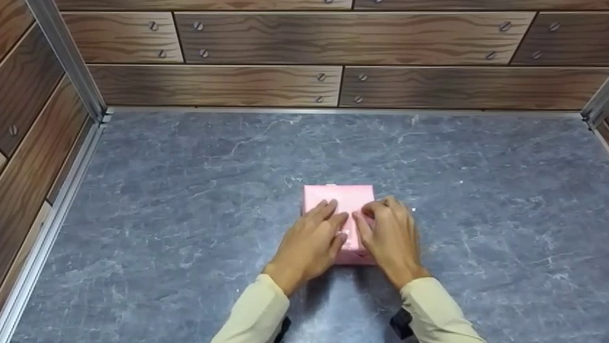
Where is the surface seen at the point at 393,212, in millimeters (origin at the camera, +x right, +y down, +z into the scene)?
(129, 59, 550)

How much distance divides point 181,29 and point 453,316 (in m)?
0.689

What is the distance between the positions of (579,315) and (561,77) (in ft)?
1.700

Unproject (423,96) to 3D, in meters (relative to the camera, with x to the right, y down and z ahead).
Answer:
(0.276, -0.176, 0.881)

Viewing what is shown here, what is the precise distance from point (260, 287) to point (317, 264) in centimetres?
9.3

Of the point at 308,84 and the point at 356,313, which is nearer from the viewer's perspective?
the point at 356,313

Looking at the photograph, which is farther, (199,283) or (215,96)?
(215,96)

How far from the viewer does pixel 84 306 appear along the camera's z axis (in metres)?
0.581

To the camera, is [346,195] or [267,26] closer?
[346,195]

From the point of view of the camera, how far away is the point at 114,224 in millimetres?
670

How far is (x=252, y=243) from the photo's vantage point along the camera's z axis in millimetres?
659

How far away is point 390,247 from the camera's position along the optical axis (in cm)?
53.2

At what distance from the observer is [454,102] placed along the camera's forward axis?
35.33 inches

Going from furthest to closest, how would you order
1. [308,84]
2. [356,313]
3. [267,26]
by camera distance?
[308,84], [267,26], [356,313]

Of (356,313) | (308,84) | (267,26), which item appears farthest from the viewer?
(308,84)

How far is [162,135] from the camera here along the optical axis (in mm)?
810

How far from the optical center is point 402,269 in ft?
1.694

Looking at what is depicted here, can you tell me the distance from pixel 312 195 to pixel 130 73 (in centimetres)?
52.7

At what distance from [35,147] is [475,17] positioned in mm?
896

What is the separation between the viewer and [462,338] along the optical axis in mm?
446

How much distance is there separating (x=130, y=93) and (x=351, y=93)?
0.539 metres

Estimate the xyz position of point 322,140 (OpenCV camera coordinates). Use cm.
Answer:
(3.9, -6.8, 81.6)

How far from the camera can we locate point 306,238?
529 millimetres
